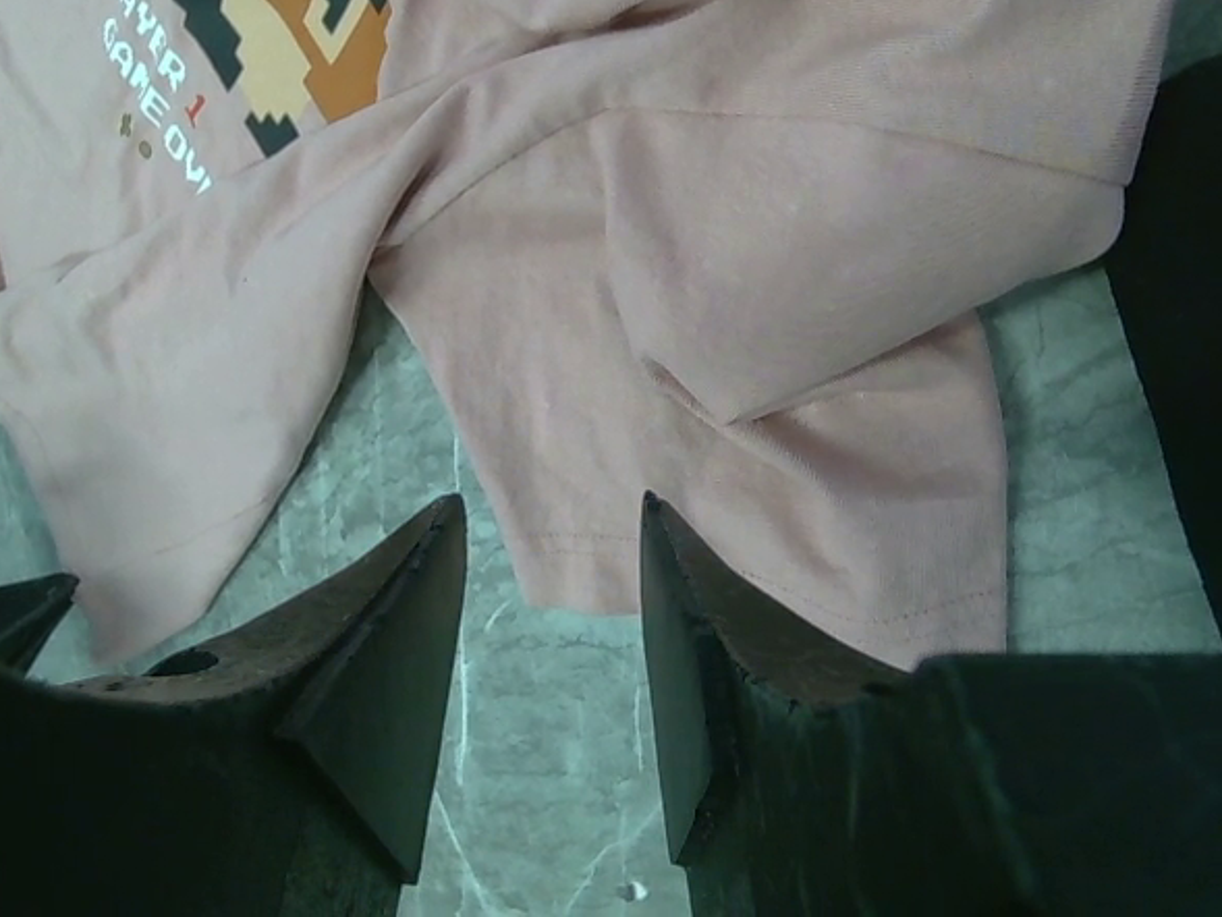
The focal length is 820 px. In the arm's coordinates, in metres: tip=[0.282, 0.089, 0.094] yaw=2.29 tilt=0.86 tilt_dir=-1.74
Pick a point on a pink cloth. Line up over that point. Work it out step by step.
Pink cloth: at (683, 189)
Where the gripper would land: (723, 433)
Error right in the picture ≈ -0.007 m
Error up in the picture ≈ 0.058 m
Picture right, in the arm's axes = (cos(yaw), sin(yaw)) = (cos(2.29), sin(2.29)) = (-0.659, 0.752)
Picture up, in the arm's axes = (-sin(yaw), cos(yaw)) = (-0.752, -0.659)
Move = error right × picture right + error up × picture up = -0.007 × (-0.659, 0.752) + 0.058 × (-0.752, -0.659) = (-0.039, -0.043) m
New position = tip + move = (0.282, 0.089) + (-0.039, -0.043) = (0.243, 0.046) m
Length of the move = √((-0.039)² + (-0.043)²) = 0.058 m
Lined up before moving (within 0.02 m)? 0.058 ≥ 0.02, so no
